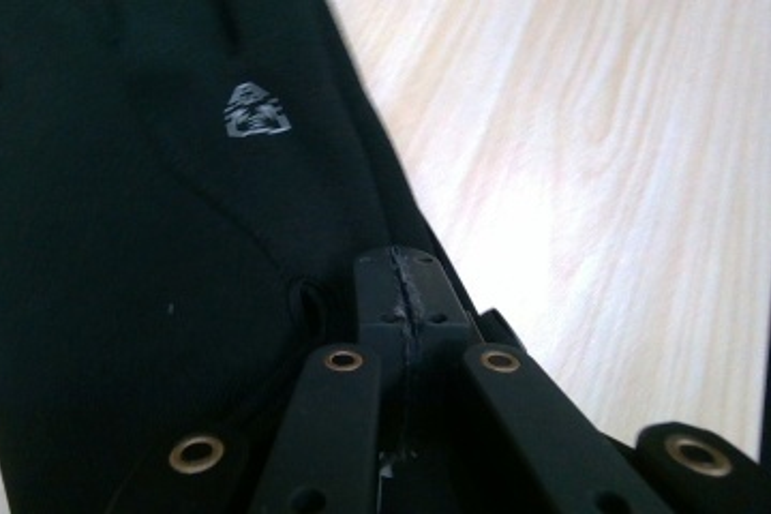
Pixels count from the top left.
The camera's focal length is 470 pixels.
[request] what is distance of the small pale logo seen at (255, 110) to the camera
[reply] 0.119 metres.
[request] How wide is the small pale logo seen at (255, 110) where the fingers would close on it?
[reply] roughly 0.015 metres
